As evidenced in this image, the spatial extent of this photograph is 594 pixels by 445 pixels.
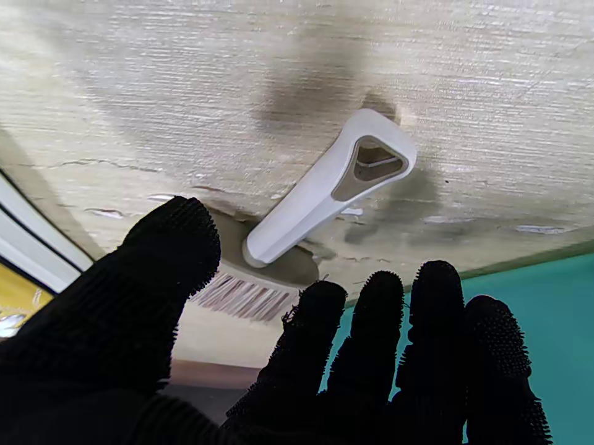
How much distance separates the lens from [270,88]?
10.7 centimetres

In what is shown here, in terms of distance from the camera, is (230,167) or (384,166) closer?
(384,166)

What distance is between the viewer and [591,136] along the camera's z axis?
0.327 feet

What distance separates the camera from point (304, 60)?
9.7 cm

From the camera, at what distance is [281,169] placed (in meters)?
0.137

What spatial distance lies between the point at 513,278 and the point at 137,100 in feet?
0.604

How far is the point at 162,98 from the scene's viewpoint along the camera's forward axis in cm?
11.7

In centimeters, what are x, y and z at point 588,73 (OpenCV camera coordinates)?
(7.8, -4.0, 8.5)

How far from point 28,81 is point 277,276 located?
0.373ft

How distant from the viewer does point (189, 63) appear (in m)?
0.104

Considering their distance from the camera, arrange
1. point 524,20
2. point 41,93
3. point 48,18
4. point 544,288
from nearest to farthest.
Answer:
point 524,20
point 48,18
point 41,93
point 544,288

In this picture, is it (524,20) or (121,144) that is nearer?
(524,20)

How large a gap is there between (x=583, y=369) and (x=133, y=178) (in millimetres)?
206

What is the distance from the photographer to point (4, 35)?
107mm

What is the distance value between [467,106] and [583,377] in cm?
11.8

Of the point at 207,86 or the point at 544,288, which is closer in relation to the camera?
the point at 207,86

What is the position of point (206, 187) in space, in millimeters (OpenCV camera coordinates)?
(-40, -15, 155)

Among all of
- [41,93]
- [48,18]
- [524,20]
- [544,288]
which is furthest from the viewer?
[544,288]

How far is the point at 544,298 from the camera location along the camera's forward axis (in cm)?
14.8

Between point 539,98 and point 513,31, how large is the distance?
2.4 cm

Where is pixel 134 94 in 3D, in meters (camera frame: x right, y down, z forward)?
(-0.053, -0.042, 0.118)

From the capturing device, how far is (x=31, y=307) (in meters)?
0.200
